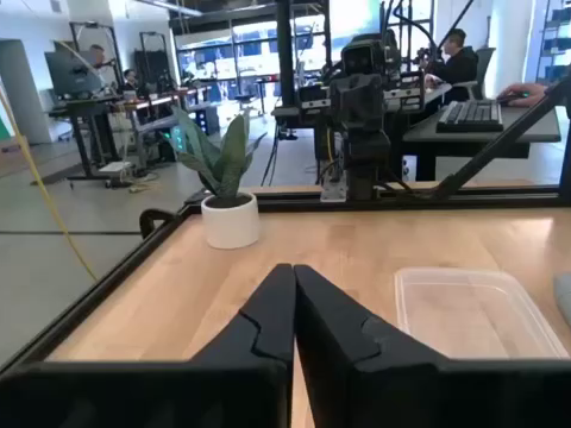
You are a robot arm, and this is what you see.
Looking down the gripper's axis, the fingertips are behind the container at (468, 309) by 268 mm.
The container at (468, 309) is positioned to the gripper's right.
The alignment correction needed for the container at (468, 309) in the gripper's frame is 218 mm right and 185 mm down.
